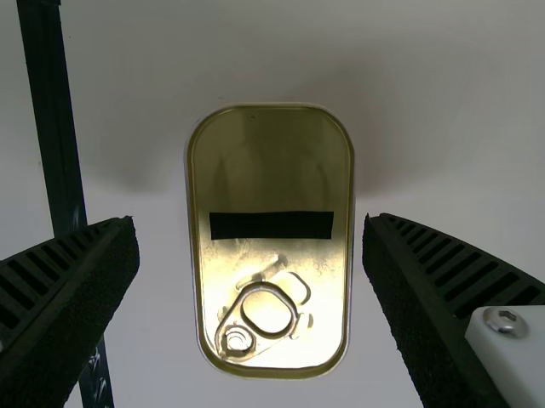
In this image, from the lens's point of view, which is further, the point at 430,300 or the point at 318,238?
the point at 318,238

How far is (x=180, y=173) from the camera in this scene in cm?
16.0

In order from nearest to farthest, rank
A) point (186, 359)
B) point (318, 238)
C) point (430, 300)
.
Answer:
1. point (430, 300)
2. point (318, 238)
3. point (186, 359)

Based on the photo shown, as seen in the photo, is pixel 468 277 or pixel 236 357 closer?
pixel 468 277

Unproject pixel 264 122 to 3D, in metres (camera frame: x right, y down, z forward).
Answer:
(-0.003, -0.026, 0.109)

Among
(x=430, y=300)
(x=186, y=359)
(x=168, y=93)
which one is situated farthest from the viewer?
(x=186, y=359)

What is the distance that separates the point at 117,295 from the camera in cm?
10.1

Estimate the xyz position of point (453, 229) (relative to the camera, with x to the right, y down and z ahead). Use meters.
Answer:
(0.087, 0.013, 0.161)

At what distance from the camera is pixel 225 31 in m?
0.146

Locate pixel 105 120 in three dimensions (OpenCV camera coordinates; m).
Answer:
(-0.079, -0.039, 0.156)

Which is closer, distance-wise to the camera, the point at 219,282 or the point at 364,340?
the point at 219,282

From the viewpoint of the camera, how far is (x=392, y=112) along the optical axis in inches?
5.95

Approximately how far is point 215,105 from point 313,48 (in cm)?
5.1

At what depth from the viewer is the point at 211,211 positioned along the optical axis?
0.117 metres

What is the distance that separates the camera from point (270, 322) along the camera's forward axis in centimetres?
12.5

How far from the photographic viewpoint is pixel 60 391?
0.071m

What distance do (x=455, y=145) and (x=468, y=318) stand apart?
0.108 metres

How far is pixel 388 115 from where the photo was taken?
15.1 centimetres

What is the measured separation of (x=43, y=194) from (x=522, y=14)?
23.4cm

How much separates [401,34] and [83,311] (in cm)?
15.6

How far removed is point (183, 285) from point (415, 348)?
12.5 centimetres

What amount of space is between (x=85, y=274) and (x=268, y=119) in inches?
2.73

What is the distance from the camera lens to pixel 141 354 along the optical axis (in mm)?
181
